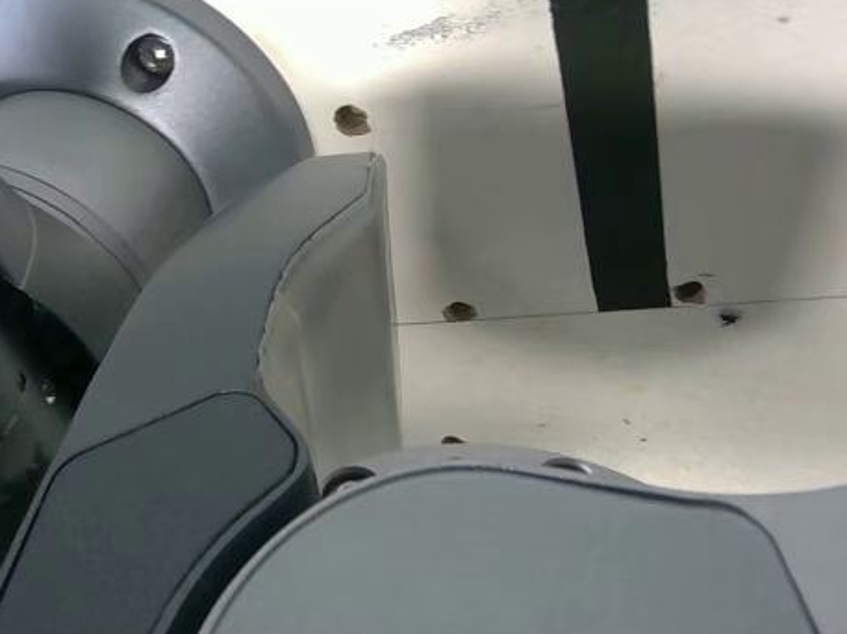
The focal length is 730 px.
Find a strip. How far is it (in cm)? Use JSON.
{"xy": [605, 58], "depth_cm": 16.1}
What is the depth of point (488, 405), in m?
0.24
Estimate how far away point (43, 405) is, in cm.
12.2
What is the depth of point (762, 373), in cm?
21.2
